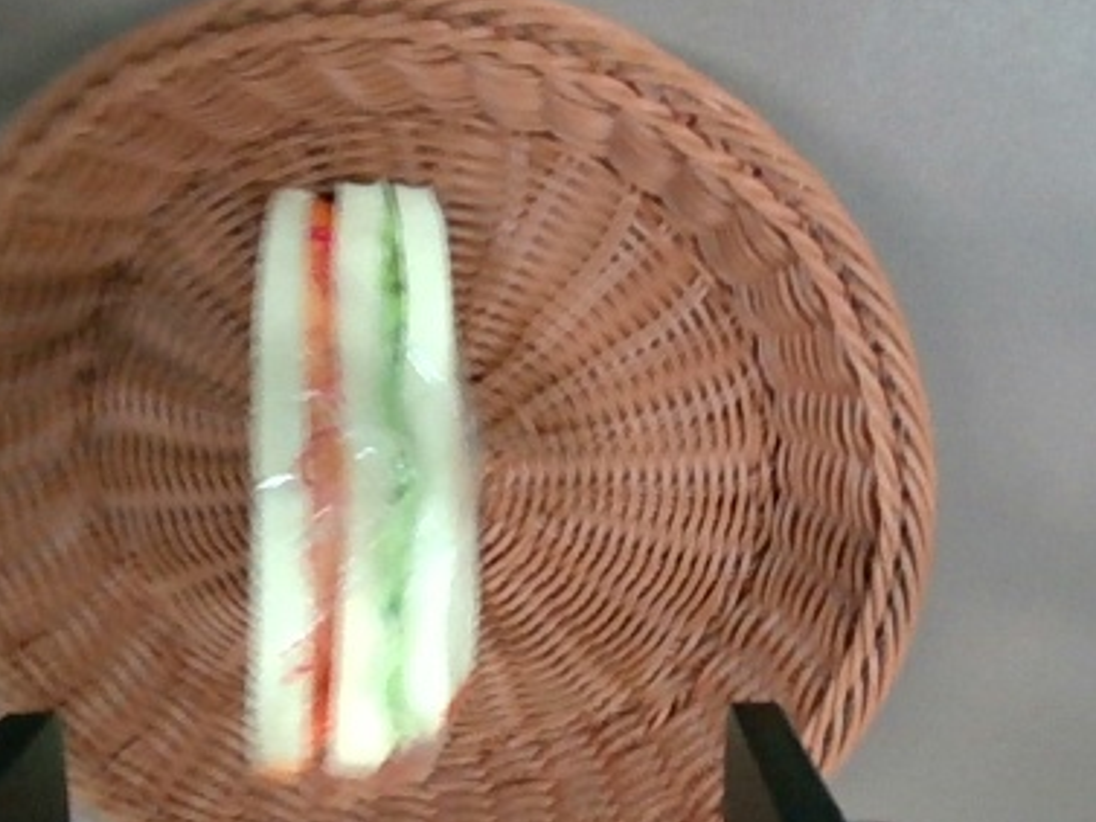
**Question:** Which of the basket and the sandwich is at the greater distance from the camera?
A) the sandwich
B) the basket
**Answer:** B

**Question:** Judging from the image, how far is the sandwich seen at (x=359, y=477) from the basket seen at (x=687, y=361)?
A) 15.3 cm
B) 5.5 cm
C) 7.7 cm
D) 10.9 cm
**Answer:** D

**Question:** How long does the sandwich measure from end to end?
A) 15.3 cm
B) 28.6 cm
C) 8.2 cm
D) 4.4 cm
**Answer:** A

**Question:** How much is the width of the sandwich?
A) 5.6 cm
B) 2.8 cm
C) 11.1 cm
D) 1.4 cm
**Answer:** A

